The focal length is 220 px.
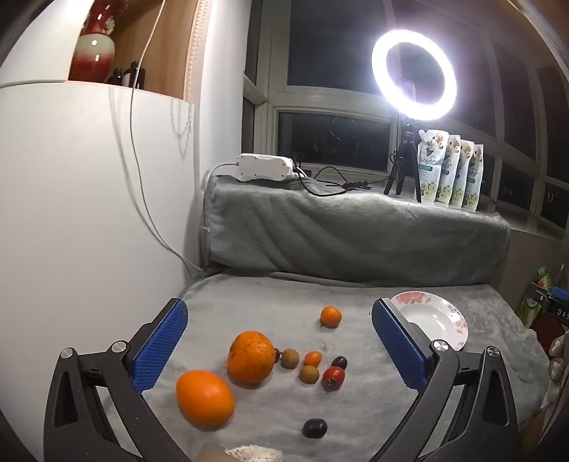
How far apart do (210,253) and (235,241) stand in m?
0.061

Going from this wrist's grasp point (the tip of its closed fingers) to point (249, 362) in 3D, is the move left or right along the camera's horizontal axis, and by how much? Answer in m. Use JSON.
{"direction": "left", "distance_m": 0.036}

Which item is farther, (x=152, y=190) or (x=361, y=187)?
(x=361, y=187)

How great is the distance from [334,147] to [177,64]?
0.956 m

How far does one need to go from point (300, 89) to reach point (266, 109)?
0.711ft

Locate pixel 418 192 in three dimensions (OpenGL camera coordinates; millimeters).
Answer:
(353, 112, -468)

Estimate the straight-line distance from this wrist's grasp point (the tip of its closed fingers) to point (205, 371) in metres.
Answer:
0.176

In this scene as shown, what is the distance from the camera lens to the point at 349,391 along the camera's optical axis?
0.753 feet

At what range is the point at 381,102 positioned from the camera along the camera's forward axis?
3.021 ft

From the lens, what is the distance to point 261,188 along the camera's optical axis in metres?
0.457

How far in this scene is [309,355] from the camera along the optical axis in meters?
0.279

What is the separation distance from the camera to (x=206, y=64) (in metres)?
0.360

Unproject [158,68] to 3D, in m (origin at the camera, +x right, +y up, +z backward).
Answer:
(-0.285, 0.392, -0.338)

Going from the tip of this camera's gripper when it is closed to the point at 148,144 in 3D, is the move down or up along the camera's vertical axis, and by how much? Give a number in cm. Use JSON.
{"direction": "up", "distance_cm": 18.0}

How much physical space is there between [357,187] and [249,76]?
2.759 ft

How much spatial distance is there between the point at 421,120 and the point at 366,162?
0.716m

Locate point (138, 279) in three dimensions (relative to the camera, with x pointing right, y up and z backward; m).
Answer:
(-0.225, -0.070, -0.289)

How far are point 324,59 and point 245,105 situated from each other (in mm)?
526

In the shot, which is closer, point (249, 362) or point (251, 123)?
point (249, 362)

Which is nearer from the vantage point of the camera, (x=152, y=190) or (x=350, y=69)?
(x=152, y=190)

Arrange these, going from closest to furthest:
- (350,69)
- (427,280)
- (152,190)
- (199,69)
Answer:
1. (152,190)
2. (199,69)
3. (427,280)
4. (350,69)

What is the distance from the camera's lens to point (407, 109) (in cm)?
41.2

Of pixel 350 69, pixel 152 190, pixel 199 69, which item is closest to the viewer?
pixel 152 190

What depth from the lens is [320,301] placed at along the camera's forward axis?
41.9cm

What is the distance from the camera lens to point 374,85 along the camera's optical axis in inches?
35.23

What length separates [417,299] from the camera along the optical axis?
37.7cm

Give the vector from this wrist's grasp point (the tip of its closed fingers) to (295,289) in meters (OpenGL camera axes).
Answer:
(0.033, -0.079, -0.321)
